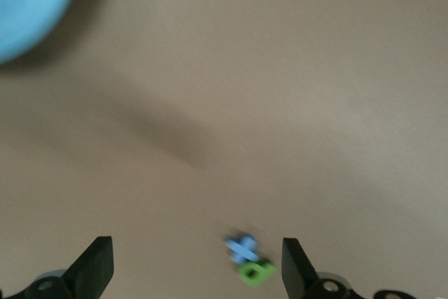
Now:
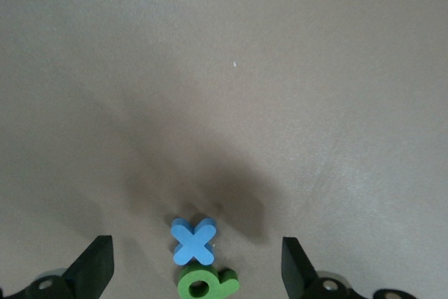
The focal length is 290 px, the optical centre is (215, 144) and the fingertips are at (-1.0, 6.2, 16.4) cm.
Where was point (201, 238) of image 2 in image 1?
[246, 246]
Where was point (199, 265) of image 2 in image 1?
[248, 260]
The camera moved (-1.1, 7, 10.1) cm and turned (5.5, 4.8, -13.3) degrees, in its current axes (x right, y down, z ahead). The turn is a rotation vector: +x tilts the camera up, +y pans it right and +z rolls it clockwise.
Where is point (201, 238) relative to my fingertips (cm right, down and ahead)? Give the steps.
Same point in image 1: (246, 246)
Lens distortion: small
With the camera's turn undone = (246, 246) rotated by (-5.5, -4.8, 13.3) degrees = (194, 280)
Parallax in y = 280 − 238 = 42 px
Pixels from centre = 280 − 144 = 136 px
Depth = (focal length × move down − pixels from centre × move ahead) / parallax = (290 × 7 − 136 × 10.1) / 42 = (2030 − 1373.6) / 42 = 656.4 / 42 = 15.6 cm
Right of the camera = (x − centre x) × depth / focal length = (201 − 215) × 15.6 / 290 = -0.8 cm
Down from the camera = (y − centre y) × depth / focal length = (238 − 144) × 15.6 / 290 = 5.1 cm
From the fingertips = (right, down, depth) − fingertips = (-0.8, 5.1, 15.6) − (-1.0, 6.2, 16.4) = (0.2, -1.1, -0.8) cm
Between the fingers? maybe
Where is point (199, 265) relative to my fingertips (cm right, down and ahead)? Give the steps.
Same point in image 1: (248, 260)
Lens distortion: small
With the camera's turn undone = (248, 260) rotated by (-5.5, -4.8, 13.3) degrees = (193, 295)
Parallax in y = 295 − 265 = 30 px
Pixels from centre = 295 − 144 = 151 px
Depth = (focal length × move down − pixels from centre × move ahead) / parallax = (290 × 7 − 151 × 10.1) / 30 = (2030 − 1525.1) / 30 = 504.9 / 30 = 16.8 cm
Right of the camera = (x − centre x) × depth / focal length = (199 − 215) × 16.8 / 290 = -0.9 cm
Down from the camera = (y − centre y) × depth / focal length = (265 − 144) × 16.8 / 290 = 7.0 cm
From the fingertips = (right, down, depth) − fingertips = (-0.9, 7.0, 16.8) − (-1.0, 6.2, 16.4) = (0.1, 0.8, 0.4) cm
Between the fingers? yes
